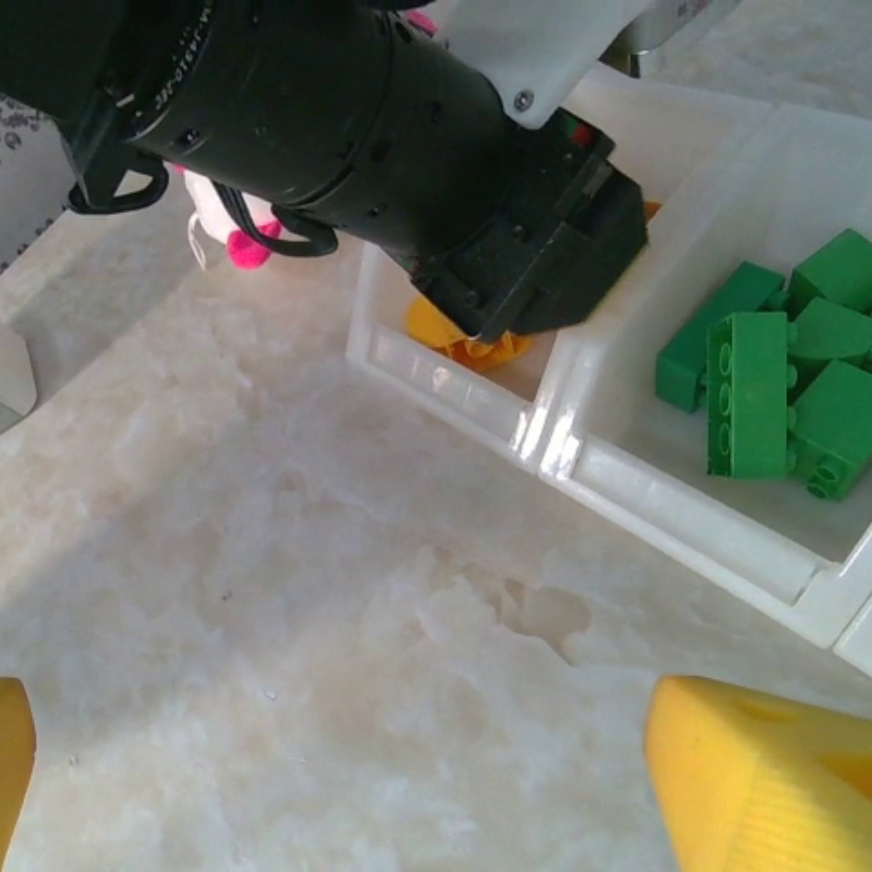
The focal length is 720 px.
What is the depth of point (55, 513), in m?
0.434
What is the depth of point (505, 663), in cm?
30.1
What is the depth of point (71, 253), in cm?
57.2
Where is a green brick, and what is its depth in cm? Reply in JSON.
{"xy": [749, 373], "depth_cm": 26.9}
